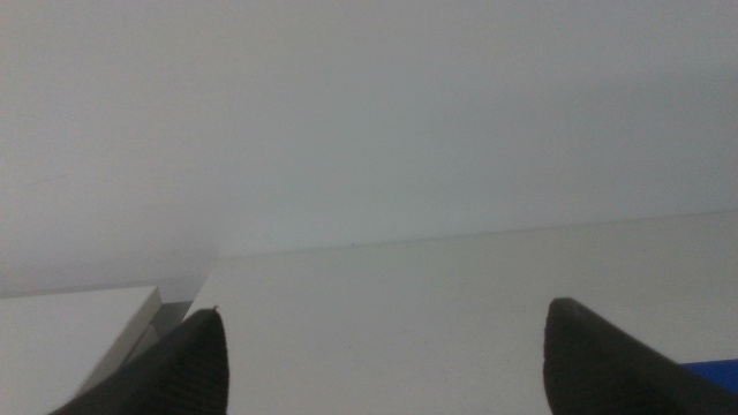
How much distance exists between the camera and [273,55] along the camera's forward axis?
22.71 inches

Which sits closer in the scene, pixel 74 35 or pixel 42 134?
pixel 74 35

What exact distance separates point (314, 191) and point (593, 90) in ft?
1.123

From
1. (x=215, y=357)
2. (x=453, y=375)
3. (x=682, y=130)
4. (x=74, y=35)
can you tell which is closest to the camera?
(x=215, y=357)

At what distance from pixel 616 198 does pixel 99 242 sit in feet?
2.120

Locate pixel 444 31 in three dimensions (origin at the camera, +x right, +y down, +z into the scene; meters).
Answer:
(0.076, -0.194, 0.567)

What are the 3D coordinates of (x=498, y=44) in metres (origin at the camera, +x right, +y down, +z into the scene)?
(0.135, -0.181, 0.571)

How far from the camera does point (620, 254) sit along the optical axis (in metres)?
0.571

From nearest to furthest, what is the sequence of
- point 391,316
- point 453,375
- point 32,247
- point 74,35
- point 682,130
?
point 453,375
point 391,316
point 74,35
point 682,130
point 32,247

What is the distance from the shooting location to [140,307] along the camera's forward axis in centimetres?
57.5

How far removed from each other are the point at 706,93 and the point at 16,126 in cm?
79.1

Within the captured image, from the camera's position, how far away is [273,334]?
0.499 meters

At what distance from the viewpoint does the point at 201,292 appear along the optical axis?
59.7 centimetres

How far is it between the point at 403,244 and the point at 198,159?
26.7 centimetres

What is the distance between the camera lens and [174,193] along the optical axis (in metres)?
0.639

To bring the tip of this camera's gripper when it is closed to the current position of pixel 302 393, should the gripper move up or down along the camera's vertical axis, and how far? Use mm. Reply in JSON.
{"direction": "down", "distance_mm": 118}

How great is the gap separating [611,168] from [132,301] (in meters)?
0.576

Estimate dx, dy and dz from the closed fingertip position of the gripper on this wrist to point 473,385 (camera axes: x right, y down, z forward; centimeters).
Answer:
(7.3, 10.8, 28.7)

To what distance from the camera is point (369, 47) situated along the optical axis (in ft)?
1.880

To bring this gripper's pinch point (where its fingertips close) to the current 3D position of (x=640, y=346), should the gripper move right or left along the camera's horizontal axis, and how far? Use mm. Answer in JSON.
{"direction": "right", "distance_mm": 43}

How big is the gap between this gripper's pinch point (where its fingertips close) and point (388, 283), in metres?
0.455

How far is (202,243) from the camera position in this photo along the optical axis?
26.20 inches

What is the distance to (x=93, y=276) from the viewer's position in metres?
0.684

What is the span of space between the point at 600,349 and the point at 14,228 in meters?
0.749

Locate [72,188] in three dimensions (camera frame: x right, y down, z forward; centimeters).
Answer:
(-36.7, -2.6, 63.7)

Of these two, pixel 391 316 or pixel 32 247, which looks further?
pixel 32 247
